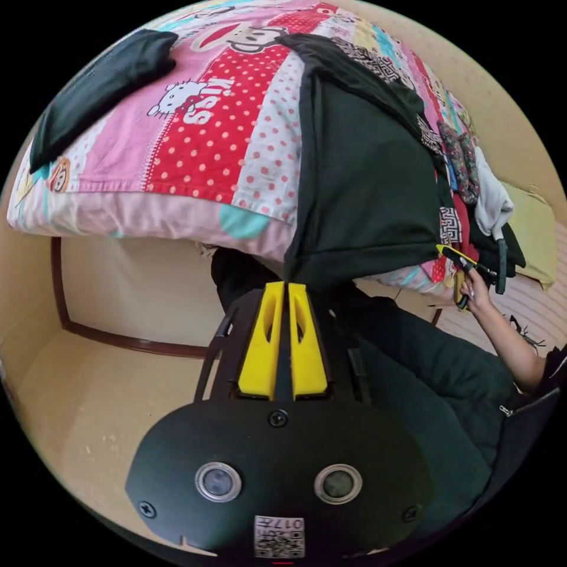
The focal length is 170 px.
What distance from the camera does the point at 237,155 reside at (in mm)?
143

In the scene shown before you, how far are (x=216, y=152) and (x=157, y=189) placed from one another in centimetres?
7.6

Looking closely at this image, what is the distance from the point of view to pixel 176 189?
0.14 meters

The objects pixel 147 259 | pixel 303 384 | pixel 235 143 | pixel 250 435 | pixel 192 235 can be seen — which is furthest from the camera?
pixel 147 259

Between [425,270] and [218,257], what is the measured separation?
2.168 ft

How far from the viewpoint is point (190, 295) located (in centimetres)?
74.8

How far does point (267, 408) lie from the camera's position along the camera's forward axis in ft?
0.16

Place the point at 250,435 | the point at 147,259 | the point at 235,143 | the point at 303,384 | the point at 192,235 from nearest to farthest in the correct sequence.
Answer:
the point at 250,435, the point at 303,384, the point at 235,143, the point at 192,235, the point at 147,259

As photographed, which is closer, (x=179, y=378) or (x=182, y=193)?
(x=182, y=193)

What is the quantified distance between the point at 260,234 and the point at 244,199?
5.0 cm

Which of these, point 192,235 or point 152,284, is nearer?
point 192,235

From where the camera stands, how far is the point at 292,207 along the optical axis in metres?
0.19

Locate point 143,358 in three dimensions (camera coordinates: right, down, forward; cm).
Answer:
(-75.4, 36.3, 64.7)

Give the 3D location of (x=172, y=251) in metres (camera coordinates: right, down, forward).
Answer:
(-0.515, -0.175, 0.647)

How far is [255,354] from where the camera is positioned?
73mm

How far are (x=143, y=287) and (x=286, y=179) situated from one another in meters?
0.84

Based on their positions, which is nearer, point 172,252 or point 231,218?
point 231,218

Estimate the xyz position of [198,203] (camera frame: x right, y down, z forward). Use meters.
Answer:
(-0.096, -0.095, 0.156)

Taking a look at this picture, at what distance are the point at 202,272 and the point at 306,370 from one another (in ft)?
2.59

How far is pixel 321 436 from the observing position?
0.04 metres

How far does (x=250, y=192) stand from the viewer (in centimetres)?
16.6

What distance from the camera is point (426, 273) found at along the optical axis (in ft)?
1.11

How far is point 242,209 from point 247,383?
0.17 m
